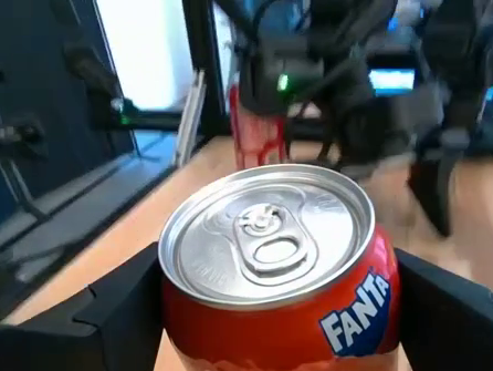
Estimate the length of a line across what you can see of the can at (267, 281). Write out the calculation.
True size ≈ 5.3 cm
Edges: (165, 281), (398, 281)
Size in the image = 398 - 165 = 233 px
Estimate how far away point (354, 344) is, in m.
0.072
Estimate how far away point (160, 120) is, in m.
0.658
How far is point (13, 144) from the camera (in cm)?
57.9
